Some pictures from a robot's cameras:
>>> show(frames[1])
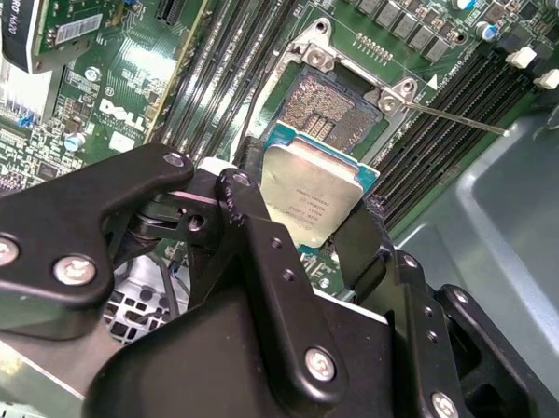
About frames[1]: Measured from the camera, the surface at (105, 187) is 8 cm away.
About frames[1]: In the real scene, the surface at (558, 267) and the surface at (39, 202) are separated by 18 cm, point to point.
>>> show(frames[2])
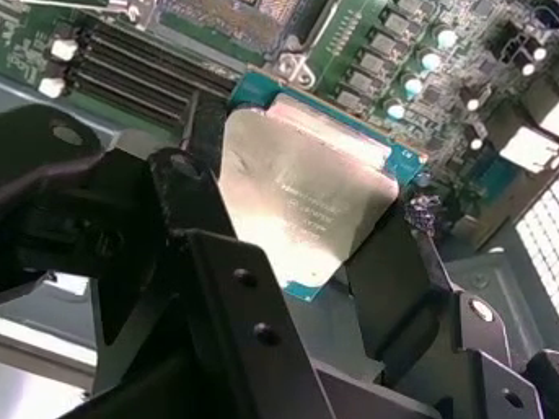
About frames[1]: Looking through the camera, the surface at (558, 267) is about 15 cm away.
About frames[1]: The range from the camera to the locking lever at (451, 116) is 17 cm.
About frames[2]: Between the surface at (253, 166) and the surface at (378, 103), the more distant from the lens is the surface at (378, 103).
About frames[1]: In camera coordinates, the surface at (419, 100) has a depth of 20 cm.
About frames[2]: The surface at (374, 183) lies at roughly 14 cm from the camera.
